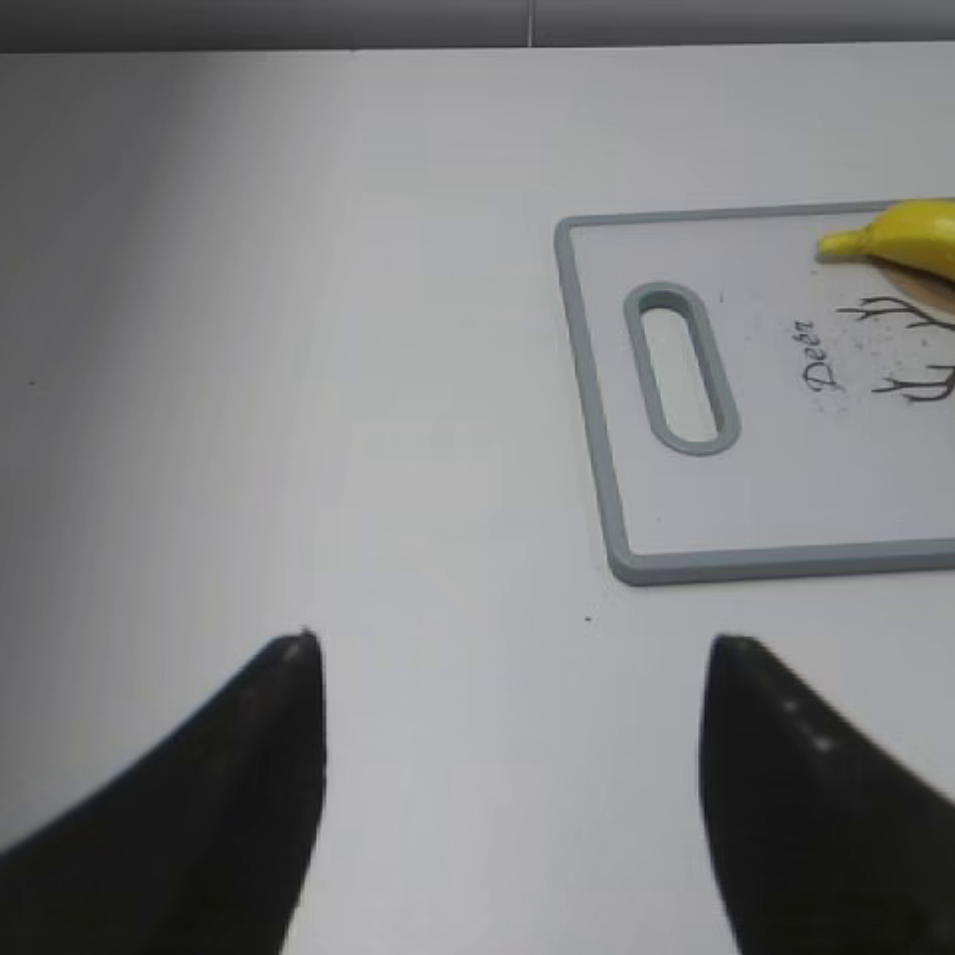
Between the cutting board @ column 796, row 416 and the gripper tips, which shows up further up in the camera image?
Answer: the cutting board @ column 796, row 416
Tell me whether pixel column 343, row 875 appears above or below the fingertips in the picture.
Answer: below
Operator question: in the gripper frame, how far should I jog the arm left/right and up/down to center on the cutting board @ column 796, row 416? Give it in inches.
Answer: right 5.2, down 2.7
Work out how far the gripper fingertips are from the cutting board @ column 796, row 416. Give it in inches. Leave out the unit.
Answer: 13.7
